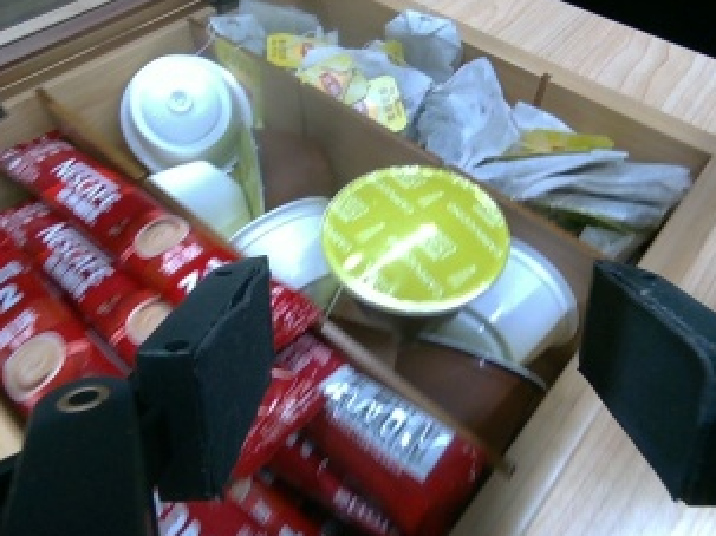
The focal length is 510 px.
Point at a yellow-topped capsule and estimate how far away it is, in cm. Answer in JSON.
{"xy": [417, 237], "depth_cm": 14.1}
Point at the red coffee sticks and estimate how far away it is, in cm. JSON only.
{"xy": [67, 253], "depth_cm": 15.3}
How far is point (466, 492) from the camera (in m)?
0.113
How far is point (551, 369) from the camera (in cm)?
16.9
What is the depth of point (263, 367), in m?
0.090
